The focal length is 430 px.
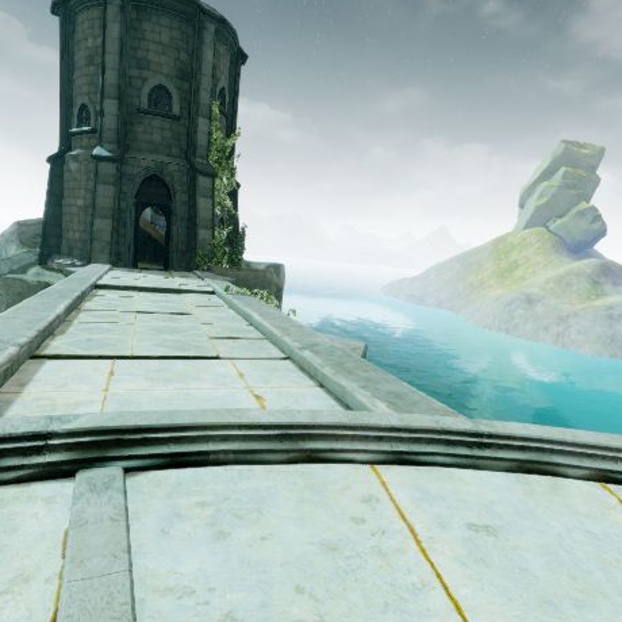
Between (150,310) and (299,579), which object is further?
(150,310)

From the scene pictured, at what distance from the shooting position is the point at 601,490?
2784mm

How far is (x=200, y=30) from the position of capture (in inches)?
622

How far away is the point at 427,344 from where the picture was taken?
166 feet

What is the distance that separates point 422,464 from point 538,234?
67.6m

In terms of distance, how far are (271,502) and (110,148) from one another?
16.2 m

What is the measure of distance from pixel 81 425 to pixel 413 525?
1907 millimetres

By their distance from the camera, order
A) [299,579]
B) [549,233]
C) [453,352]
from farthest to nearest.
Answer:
[549,233]
[453,352]
[299,579]

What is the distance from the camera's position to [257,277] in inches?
646

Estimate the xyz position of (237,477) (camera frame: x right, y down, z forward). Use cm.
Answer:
(-42, 95, 244)

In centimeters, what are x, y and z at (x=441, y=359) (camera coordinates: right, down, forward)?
(1339, 498, 4533)

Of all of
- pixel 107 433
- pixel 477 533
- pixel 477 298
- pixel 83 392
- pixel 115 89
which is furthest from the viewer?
pixel 477 298

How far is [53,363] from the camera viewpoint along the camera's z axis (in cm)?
438

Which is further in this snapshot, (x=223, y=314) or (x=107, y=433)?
(x=223, y=314)

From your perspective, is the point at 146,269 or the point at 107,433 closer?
the point at 107,433

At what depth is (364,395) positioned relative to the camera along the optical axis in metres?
3.68

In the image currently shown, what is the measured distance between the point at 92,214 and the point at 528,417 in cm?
3013

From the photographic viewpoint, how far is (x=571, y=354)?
36.9 metres

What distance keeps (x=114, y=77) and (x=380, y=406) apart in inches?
641

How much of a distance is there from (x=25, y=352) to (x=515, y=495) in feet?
14.2

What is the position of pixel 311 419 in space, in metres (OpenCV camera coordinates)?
(0.00, 0.73, 2.91)

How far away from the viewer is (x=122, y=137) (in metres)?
15.3

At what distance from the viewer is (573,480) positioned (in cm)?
287
